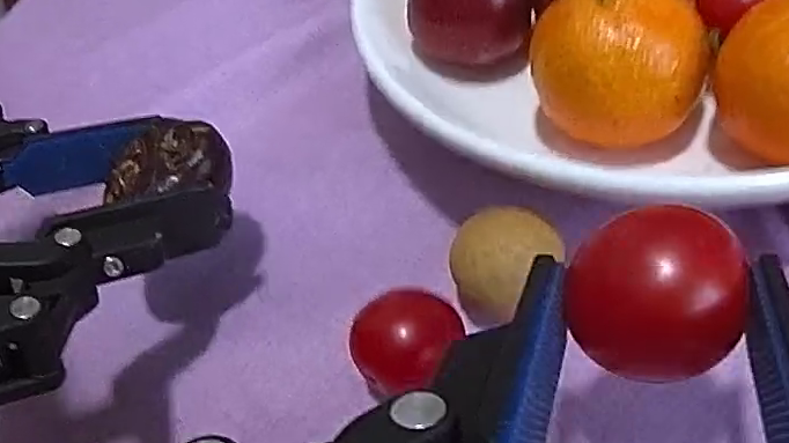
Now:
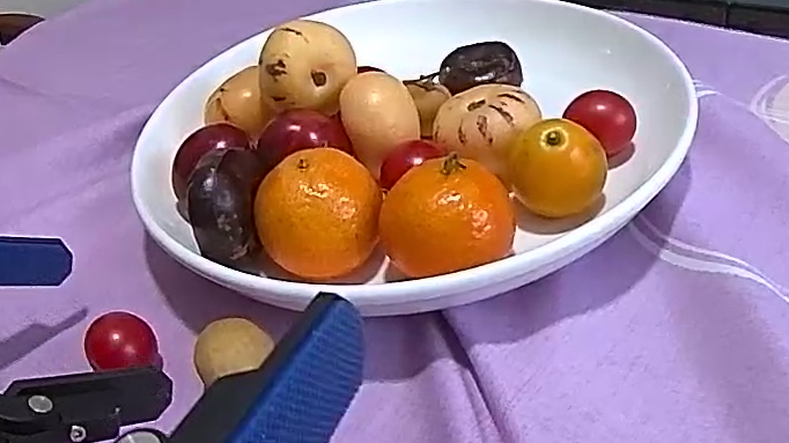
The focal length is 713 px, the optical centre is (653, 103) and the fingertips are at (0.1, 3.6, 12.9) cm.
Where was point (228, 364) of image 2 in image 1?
[503, 274]
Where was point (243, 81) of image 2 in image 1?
out of view
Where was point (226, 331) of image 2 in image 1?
[498, 227]
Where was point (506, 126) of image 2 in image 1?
out of view
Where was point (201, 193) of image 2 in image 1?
[450, 34]
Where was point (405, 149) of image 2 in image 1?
out of view
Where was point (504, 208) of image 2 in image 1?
out of view
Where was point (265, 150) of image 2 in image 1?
out of view
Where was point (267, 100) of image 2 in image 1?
out of view
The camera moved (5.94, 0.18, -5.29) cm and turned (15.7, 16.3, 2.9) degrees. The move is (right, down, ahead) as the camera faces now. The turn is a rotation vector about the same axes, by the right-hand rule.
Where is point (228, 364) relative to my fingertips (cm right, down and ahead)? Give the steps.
In image 1: (503, 274)
Lens distortion: too large to triangulate
Estimated depth ~ 18.0 cm
Right of the camera ~ -13.1 cm
Down from the camera ~ 8.0 cm
Offset = (right, down, depth) - fingertips = (-13.1, 8.0, 18.0) - (0.1, 3.6, 12.9) = (-13.2, 4.4, 5.1) cm
Between the fingers? no
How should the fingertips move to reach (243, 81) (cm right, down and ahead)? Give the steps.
In image 1: out of view, so can't triangulate
Estimated depth ~ 29.0 cm
Right of the camera ~ -18.9 cm
Down from the camera ~ -1.0 cm
Offset = (right, down, depth) - fingertips = (-18.9, -1.0, 29.0) - (0.1, 3.6, 12.9) = (-19.0, -4.6, 16.1) cm
Between the fingers? no
